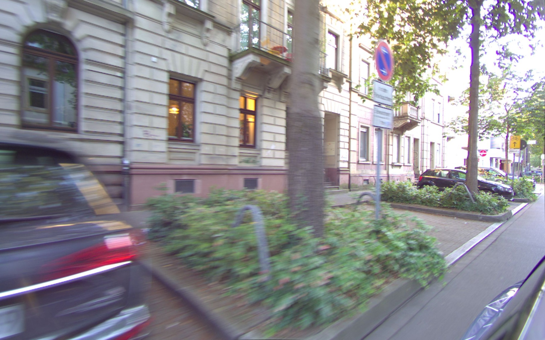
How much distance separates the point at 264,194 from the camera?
5122mm

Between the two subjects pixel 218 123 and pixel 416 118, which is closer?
pixel 218 123

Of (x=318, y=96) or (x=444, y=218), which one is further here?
(x=444, y=218)

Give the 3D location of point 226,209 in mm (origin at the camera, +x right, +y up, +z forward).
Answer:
(-954, -931, 6342)

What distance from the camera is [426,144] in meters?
21.8

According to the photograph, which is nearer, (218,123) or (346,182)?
(218,123)

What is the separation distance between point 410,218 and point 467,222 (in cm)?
147

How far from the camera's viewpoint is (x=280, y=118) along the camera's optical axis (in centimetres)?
1095

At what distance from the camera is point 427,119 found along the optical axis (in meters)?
21.7

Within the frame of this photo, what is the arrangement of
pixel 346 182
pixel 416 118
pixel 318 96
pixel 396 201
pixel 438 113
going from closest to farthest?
1. pixel 318 96
2. pixel 396 201
3. pixel 346 182
4. pixel 416 118
5. pixel 438 113

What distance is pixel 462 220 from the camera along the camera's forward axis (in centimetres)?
792

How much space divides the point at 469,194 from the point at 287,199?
6.07 metres

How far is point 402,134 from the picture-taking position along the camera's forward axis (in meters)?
18.6

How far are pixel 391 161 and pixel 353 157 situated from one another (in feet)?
15.3

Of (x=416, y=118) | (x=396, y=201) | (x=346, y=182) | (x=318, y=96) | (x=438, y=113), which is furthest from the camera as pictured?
(x=438, y=113)

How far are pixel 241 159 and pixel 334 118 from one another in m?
6.20

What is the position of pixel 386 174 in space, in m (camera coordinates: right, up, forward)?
(7.23, -0.47, 17.27)

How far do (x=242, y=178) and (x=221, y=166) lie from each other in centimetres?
100

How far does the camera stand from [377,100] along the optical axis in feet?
13.7

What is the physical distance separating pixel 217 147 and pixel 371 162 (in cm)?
1045

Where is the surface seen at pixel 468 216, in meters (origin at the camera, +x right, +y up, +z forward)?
(6.06, -1.45, 8.54)

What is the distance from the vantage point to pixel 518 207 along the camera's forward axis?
426 inches

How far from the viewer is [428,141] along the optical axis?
22143mm
